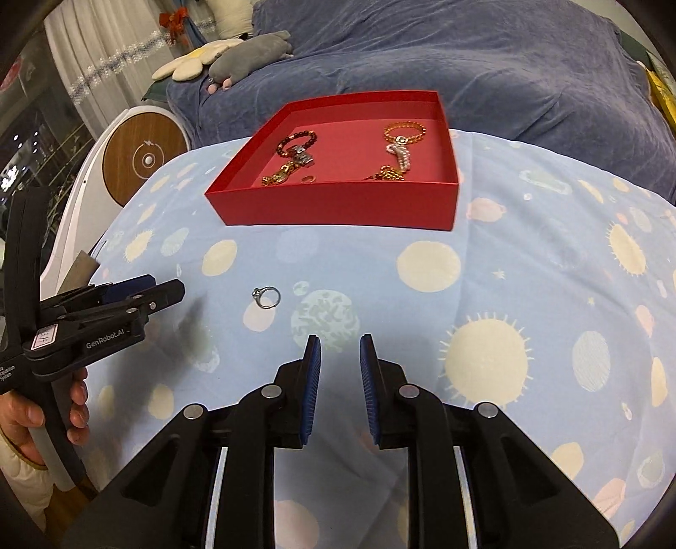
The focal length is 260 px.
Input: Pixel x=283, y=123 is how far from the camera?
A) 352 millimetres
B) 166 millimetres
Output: A
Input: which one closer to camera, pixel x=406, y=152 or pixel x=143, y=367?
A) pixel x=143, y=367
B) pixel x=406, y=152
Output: A
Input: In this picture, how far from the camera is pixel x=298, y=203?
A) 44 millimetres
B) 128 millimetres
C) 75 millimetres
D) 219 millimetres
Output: D
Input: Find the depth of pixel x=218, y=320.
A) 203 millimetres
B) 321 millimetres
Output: A
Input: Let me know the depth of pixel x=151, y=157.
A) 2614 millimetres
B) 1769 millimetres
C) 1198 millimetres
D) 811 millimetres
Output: D
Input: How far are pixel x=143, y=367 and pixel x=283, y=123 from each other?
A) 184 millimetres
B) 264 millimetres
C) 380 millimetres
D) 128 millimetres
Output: C
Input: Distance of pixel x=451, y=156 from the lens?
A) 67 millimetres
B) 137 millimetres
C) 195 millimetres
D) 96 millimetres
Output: C
